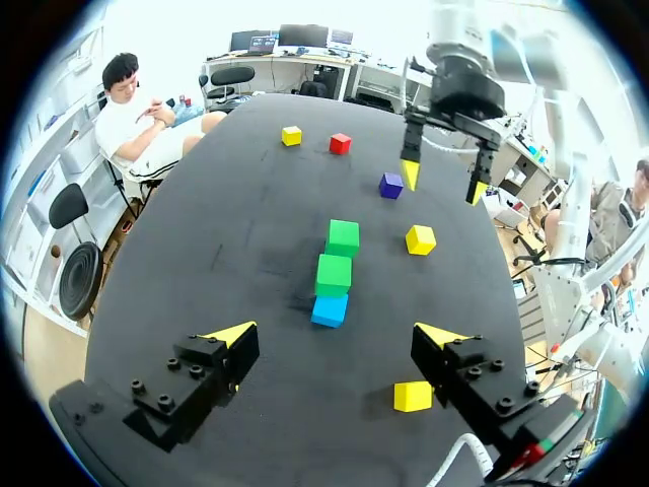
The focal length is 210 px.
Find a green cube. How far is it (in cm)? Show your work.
Pixel: (335, 268)
Opposite edges: (331, 296), (336, 256)
Span in pixels = √((336 − 331)² + (296 − 256)²) = 40 px
True span ≈ 3.8 cm
Depth = focal length × true span / span in pixels = 210 × 3.8 / 40 = 19.9 cm
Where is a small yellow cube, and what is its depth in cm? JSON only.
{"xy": [291, 134], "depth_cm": 37.0}
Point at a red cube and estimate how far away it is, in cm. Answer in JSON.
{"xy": [341, 142], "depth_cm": 37.5}
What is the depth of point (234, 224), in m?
0.269
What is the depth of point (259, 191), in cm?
30.9
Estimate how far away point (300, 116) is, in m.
0.481
